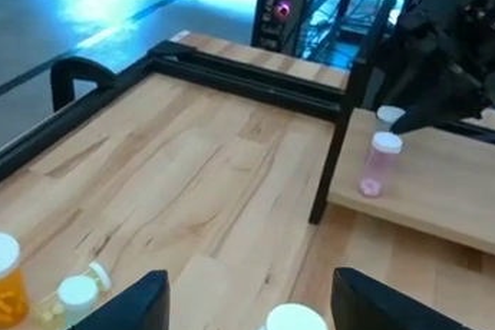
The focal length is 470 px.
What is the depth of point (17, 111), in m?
2.17
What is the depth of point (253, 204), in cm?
50.8
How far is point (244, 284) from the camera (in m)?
0.42
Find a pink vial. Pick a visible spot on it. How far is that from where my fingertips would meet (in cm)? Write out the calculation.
Where the fingertips would meet: pixel (251, 291), depth: about 11.0 cm
Pink vial: pixel (386, 142), depth: about 42.4 cm
Forward = object depth - fingertip depth = 42.4 - 11.0 = 31.4 cm
Right of the fingertips: about 15.2 cm
Down from the fingertips: about -8.0 cm
Total distance = sqrt(forward^2 + right^2 + down^2) = sqrt(31.4^2 + 15.2^2 + (-8.0)^2) = 35.8 cm
